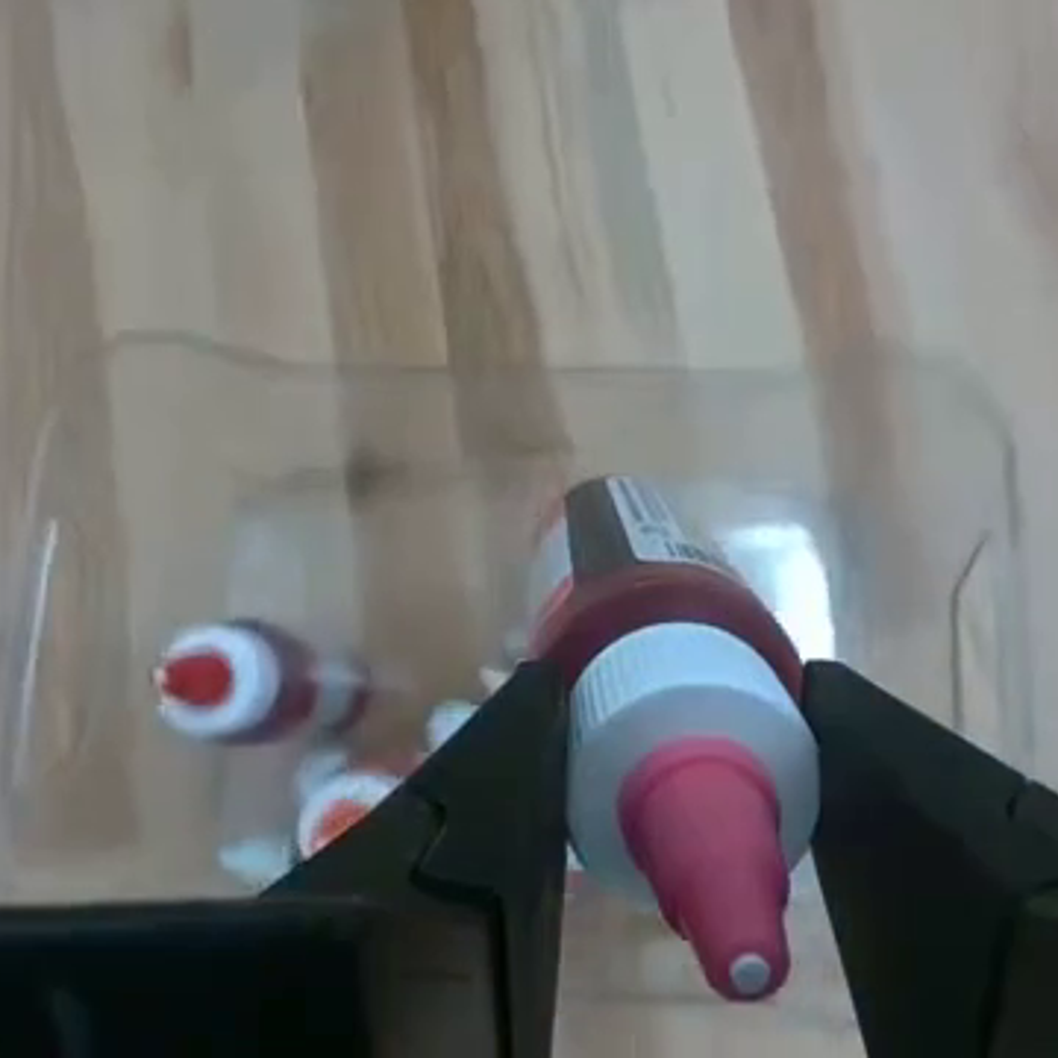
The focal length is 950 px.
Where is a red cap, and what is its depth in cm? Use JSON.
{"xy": [695, 792], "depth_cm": 8.6}
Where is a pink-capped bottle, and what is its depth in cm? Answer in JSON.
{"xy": [662, 642], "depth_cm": 10.0}
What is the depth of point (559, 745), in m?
0.090
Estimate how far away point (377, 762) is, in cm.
33.3
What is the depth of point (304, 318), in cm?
36.3
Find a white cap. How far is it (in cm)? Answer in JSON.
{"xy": [218, 645], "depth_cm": 23.8}
